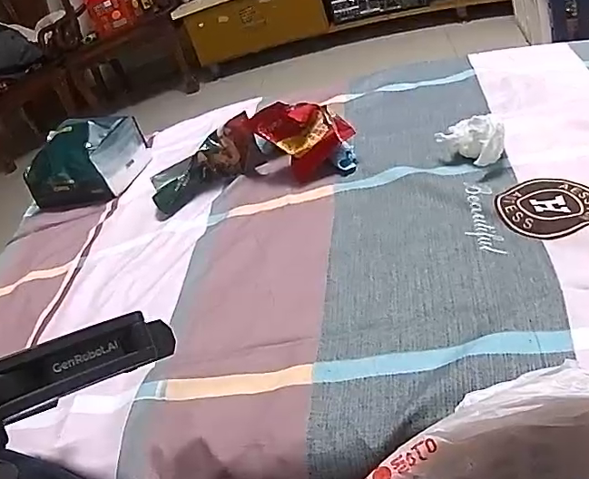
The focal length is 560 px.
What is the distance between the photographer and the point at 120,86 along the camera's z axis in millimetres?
2918

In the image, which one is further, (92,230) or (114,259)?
(92,230)

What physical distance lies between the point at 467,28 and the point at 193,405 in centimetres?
228.8

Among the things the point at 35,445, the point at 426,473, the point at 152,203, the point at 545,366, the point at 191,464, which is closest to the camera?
the point at 426,473

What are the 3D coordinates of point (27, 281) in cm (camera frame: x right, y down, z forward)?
(-29.7, 3.7, 57.1)

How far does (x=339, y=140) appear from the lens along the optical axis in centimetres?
51.0

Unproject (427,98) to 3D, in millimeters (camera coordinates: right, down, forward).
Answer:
(142, -159, 594)

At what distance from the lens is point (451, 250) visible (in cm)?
38.1

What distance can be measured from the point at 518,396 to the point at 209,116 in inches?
23.85

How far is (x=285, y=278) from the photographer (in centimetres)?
41.6

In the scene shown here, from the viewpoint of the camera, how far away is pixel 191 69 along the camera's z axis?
2.562 m

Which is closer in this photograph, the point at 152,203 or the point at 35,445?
the point at 35,445

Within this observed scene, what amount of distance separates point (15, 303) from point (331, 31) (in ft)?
7.051

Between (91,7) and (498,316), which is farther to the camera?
(91,7)

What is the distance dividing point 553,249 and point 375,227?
13.9 centimetres

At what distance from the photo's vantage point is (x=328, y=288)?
391 millimetres

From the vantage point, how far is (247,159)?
1.837 ft

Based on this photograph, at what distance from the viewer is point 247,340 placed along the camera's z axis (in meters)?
0.375

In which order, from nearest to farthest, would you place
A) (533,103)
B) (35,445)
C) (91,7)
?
(35,445) < (533,103) < (91,7)

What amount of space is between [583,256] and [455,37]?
2069mm

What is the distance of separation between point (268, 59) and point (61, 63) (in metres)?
1.041

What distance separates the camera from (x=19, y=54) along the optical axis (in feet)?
8.467

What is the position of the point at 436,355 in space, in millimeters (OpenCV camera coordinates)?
(82, 66, 312)
